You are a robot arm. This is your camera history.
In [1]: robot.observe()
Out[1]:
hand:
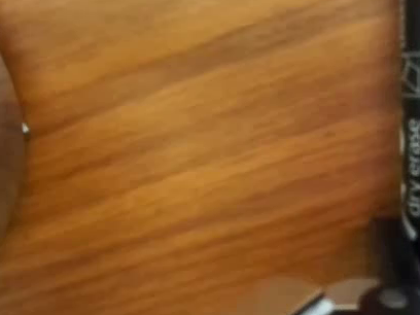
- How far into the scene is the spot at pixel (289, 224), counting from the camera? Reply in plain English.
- It's about 7.1 inches away.
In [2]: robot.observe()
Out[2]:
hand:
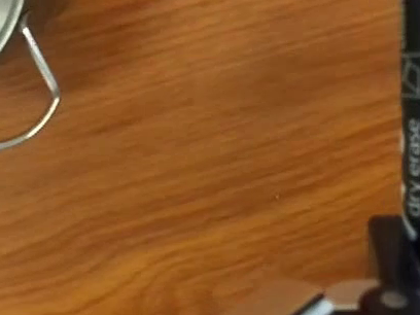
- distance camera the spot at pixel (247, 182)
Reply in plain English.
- Estimated at 10.9 inches.
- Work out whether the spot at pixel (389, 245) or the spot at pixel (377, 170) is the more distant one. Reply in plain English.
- The spot at pixel (377, 170) is further away.
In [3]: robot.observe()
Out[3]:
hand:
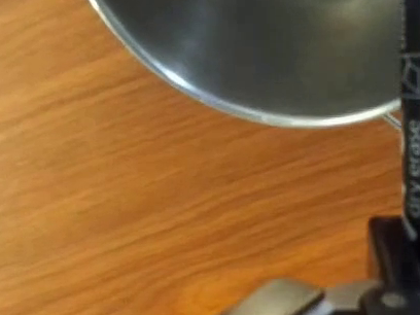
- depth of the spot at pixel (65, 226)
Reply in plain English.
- Roughly 13.3 inches.
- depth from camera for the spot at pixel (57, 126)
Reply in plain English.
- Looks like 11.8 inches.
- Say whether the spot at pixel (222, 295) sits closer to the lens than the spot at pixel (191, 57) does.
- no
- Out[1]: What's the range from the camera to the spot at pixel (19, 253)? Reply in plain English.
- It's 7.6 inches away.
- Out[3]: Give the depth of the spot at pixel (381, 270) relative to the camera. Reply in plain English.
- Roughly 5.8 inches from the viewpoint.
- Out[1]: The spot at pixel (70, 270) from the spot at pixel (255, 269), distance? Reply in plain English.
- Somewhere around 1.8 inches.
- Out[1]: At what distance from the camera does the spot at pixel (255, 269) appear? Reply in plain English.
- Roughly 7.2 inches.
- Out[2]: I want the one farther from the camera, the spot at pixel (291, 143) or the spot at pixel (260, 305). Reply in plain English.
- The spot at pixel (291, 143), by depth.
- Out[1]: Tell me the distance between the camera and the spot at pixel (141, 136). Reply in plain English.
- 7.2 inches from the camera.
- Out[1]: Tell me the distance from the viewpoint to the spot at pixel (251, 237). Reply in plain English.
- It's roughly 7.2 inches from the lens.
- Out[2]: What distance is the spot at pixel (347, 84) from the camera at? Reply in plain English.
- It's roughly 10.2 inches from the lens.
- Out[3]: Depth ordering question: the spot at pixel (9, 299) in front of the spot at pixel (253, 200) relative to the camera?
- no
